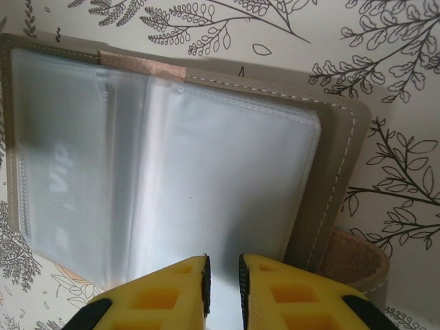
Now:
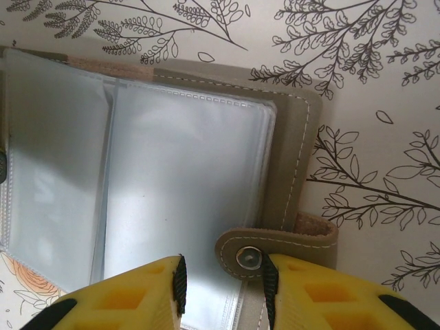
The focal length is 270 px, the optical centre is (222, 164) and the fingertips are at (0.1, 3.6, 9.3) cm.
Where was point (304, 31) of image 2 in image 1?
[381, 23]
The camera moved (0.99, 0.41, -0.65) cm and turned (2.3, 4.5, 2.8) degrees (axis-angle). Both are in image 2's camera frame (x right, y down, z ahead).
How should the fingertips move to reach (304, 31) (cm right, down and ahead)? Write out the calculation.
Match in image 1: (381, 23)
Lens distortion: small
With the camera's turn undone = (381, 23) rotated by (-2.3, -4.5, -2.8) degrees = (345, 35)
Shift in x = 345 - 304 = 41 px
Pixels from centre = 345 - 222 = 123 px
Depth = (focal length * move right - pixels from centre * move ahead) / shift = (270 * 0.99 - 123 * (-0.65)) / 41 = (267.3 - (-79.95)) / 41 = 347.25 / 41 = 8.5 cm
Right of the camera = (x - centre x) * depth / focal length = (304 - 222) * 8.5 / 270 = 2.6 cm
Down from the camera = (y - centre y) * depth / focal length = (31 - 164) * 8.5 / 270 = -4.2 cm
From the fingertips = (right, down, depth) - fingertips = (2.6, -4.2, 8.5) - (0.1, 3.6, 9.3) = (2.5, -7.8, -0.8) cm
Between the fingers? no
